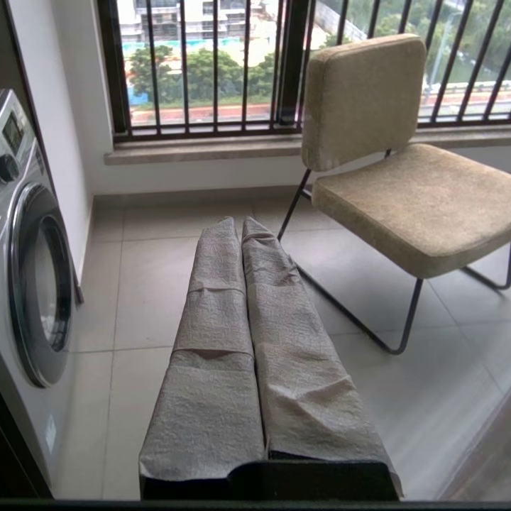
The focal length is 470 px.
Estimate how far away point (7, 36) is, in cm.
109.1
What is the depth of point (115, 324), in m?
1.601
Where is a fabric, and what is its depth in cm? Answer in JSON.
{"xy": [436, 208], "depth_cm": 142.1}
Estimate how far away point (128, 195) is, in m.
2.107
